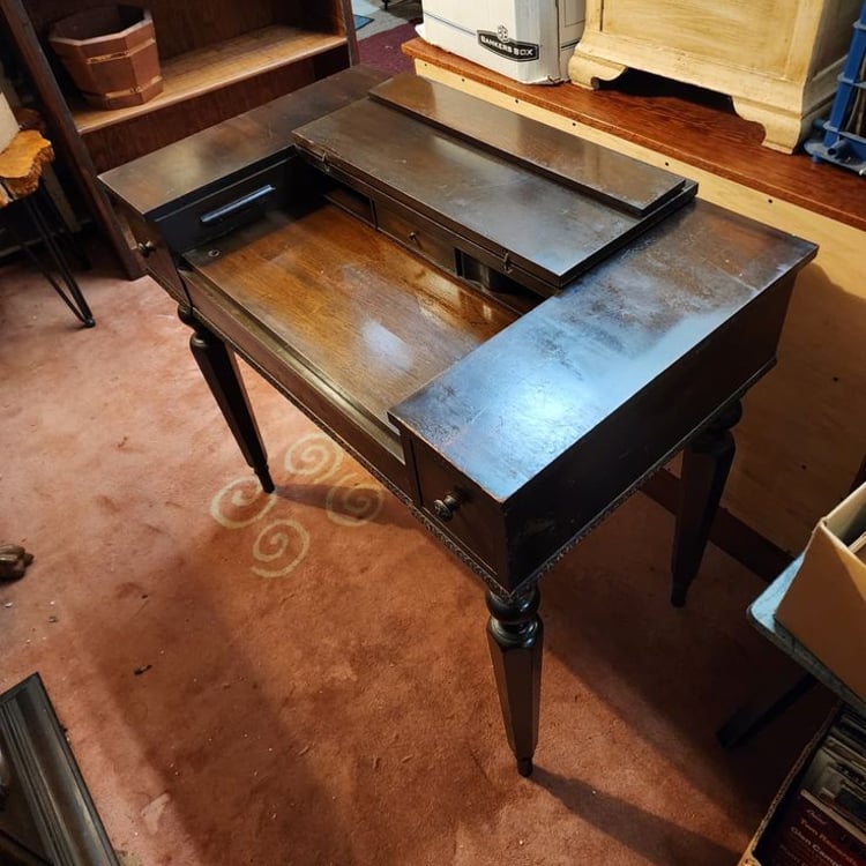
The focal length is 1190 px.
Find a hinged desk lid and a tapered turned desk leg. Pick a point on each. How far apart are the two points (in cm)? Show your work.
Hinged desk lid: pixel (495, 176), depth ~ 185.4 cm
Tapered turned desk leg: pixel (701, 498), depth ~ 203.0 cm
Offset in the image plane ~ 62.7 cm
Depth offset = 203.0 - 185.4 = 17.6 cm
Total distance = sqrt(offset in the image plane**2 + depth offset**2) = sqrt(62.7**2 + 17.6**2) = 65.1 cm
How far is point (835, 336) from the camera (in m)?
1.899
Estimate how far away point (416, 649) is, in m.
2.287
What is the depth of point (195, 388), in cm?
296.6
